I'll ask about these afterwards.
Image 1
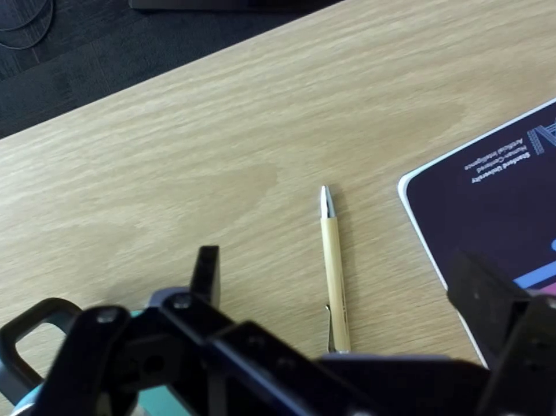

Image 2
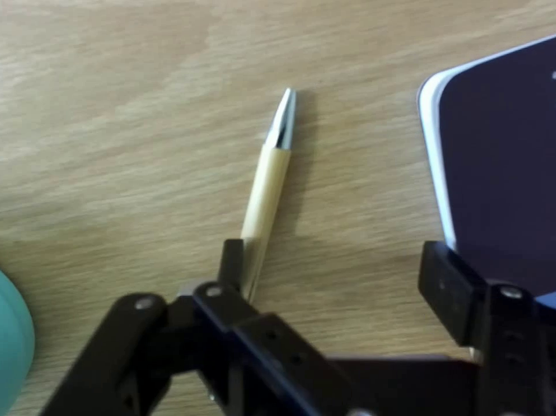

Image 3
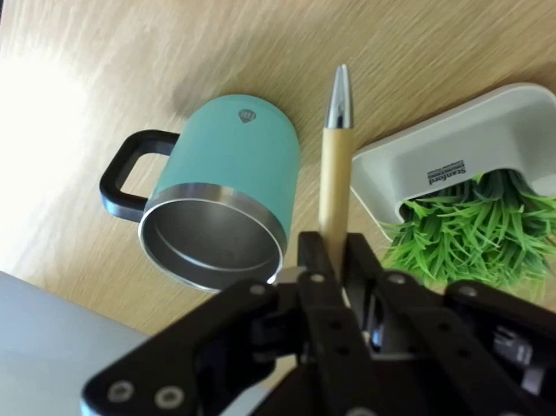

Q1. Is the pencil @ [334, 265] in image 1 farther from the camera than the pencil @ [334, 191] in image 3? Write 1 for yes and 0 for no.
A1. 1

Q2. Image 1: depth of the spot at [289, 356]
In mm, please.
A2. 87 mm.

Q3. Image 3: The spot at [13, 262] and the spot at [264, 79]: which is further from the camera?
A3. The spot at [13, 262].

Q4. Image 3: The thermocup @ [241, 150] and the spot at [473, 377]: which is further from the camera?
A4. The thermocup @ [241, 150].

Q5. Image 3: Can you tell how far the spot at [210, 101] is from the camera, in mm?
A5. 301 mm.

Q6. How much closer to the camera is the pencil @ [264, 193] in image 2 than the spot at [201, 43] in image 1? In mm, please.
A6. 935 mm.

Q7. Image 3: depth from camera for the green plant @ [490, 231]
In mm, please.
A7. 271 mm.

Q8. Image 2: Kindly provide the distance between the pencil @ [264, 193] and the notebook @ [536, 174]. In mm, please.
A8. 100 mm.

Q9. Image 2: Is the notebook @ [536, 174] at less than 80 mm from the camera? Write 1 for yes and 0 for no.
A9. 0

